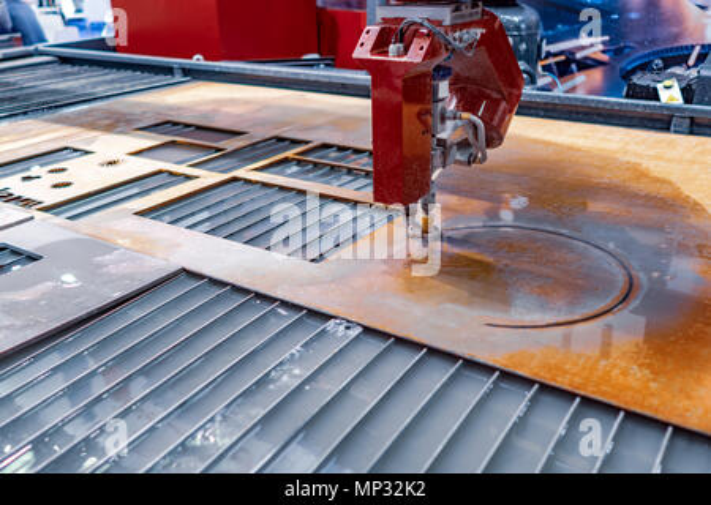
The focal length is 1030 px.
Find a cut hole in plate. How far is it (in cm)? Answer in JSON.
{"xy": [275, 218], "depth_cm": 191.2}
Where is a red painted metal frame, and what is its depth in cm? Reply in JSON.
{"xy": [413, 98], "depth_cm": 150.4}
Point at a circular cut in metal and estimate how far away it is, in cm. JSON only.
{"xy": [534, 275], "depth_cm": 167.7}
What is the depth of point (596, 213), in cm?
188.6
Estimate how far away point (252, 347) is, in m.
1.512
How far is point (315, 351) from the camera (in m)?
1.504
